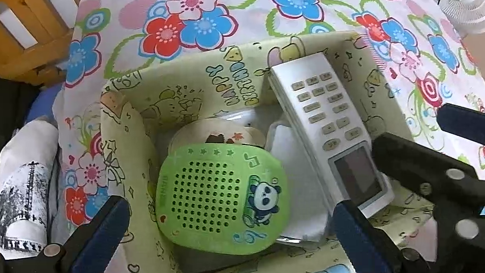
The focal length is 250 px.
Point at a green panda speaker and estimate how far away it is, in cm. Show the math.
Pixel: (223, 201)
Endpoints: (222, 142), (222, 255)
Size in the image = 255 - 142 = 113 px
Physical size ≈ 7.4 cm
Distance = focal length * physical size / size in the image = 250 * 7.4 / 113 = 16.4 cm
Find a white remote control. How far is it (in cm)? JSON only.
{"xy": [331, 125], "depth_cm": 15.1}
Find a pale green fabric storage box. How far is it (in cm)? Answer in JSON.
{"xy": [130, 153], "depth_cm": 15.5}
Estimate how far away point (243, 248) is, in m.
0.142
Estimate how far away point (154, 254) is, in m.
0.134
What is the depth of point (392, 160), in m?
0.090
